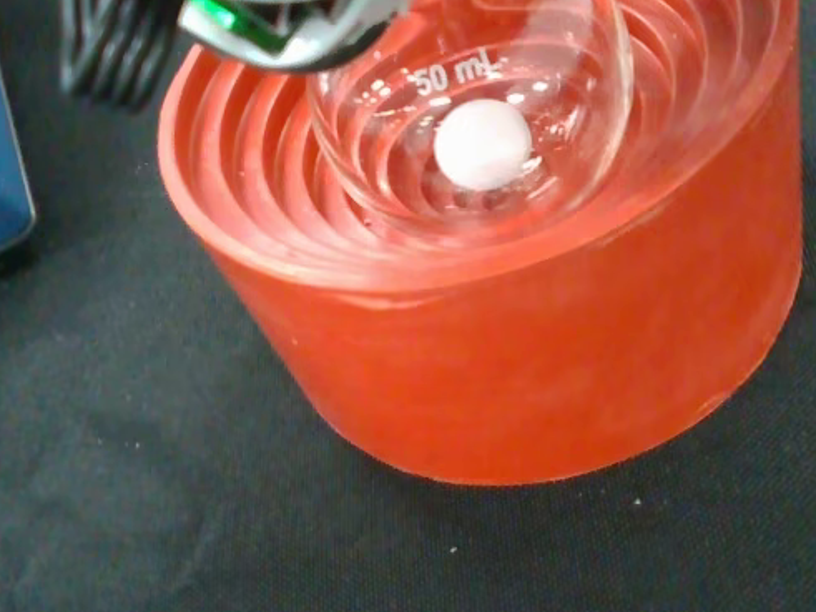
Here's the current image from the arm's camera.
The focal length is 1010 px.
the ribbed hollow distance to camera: 4.9 inches
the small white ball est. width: 0.5 inches
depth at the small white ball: 5.6 inches
